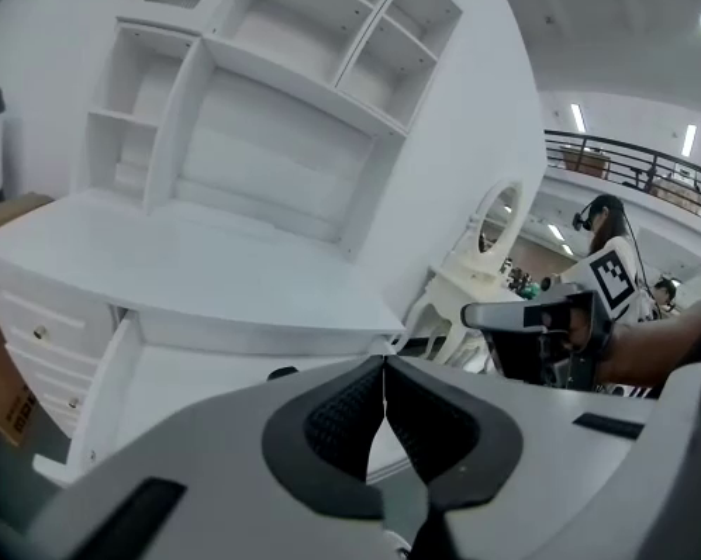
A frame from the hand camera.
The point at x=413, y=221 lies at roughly 1.090 metres from the camera.
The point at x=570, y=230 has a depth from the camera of 3.687 metres.
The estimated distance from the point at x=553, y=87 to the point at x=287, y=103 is 6.940 metres.
